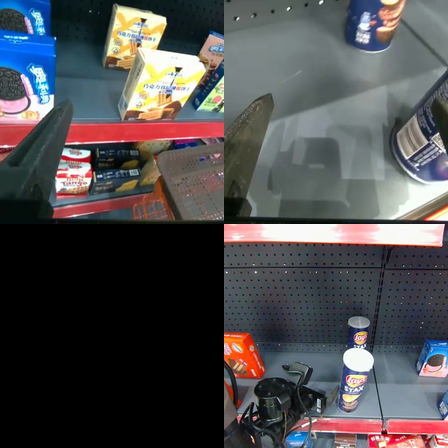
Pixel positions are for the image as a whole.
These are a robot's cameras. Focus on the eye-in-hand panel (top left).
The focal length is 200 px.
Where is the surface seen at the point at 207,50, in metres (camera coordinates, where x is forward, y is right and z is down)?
(0.459, 0.229, -0.149)

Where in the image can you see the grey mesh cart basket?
(213, 180)

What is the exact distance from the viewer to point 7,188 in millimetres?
70

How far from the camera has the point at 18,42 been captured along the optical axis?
254 mm

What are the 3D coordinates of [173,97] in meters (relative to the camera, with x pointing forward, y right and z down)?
(0.356, 0.111, -0.026)

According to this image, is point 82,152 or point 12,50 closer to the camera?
point 12,50

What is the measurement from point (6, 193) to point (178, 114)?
41.4 centimetres

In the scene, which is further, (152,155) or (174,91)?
(152,155)

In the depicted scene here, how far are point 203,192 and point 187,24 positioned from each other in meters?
0.468

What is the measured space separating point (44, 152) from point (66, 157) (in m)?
0.565

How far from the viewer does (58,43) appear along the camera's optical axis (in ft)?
1.736

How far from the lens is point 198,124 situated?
0.441 m

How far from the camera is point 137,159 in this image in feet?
2.511

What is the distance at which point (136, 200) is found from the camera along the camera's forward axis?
2.459 ft

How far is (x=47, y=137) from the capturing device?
0.304 ft

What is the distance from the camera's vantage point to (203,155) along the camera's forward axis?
47.5 cm

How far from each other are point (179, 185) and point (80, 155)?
1.026 ft

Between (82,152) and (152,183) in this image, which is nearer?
(82,152)
